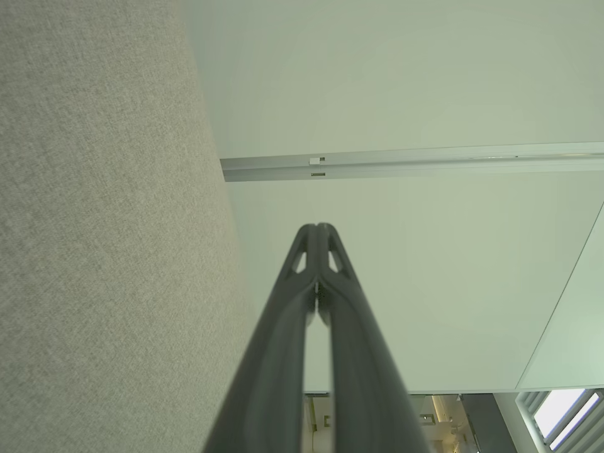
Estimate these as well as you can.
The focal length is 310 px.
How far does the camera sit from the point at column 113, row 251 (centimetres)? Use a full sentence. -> Looking through the camera, the point at column 113, row 251 is about 19.2 cm away.
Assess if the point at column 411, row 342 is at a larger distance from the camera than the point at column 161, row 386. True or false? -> true
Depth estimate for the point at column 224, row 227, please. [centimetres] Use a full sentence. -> The point at column 224, row 227 sits 39.3 cm from the camera.
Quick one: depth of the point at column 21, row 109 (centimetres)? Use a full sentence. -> In this image, the depth of the point at column 21, row 109 is roughly 13.4 cm.
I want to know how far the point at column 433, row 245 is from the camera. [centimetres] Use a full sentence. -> The camera sees the point at column 433, row 245 at a depth of 81.2 cm.
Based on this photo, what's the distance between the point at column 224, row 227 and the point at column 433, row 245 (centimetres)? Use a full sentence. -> The segment joining the point at column 224, row 227 and the point at column 433, row 245 has a length of 61.5 cm.
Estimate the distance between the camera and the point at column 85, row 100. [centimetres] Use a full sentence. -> Looking through the camera, the point at column 85, row 100 is about 17.1 cm away.
